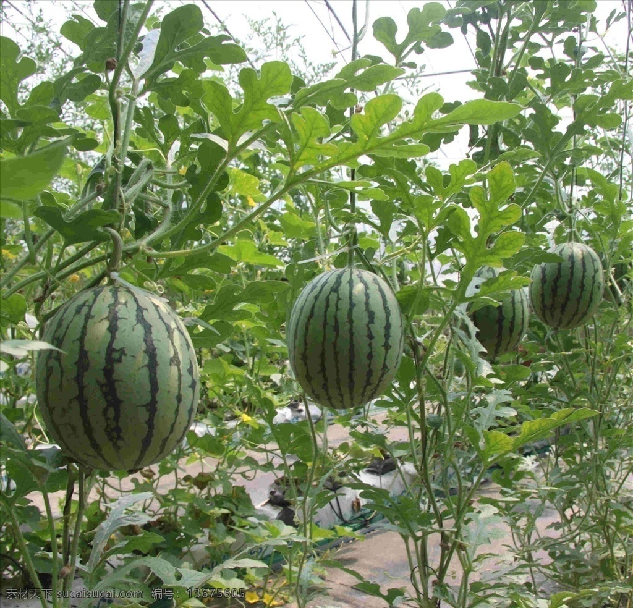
The green leaf at x=533, y=430 and the striped watermelon at x=117, y=378 differ in depth, and the closer of them is the striped watermelon.
Relative to the camera, the spot at pixel x=392, y=331 sits at a depth of 118 cm.
The distance of the striped watermelon at x=117, y=378 from the green leaf at x=533, y=430 is about 59 cm.
The photo places the spot at pixel x=95, y=306 at a depth of 93 cm.
Weighing the spot at pixel x=121, y=314 against the spot at pixel x=503, y=445 for camera distance, the nearer is the spot at pixel x=121, y=314.
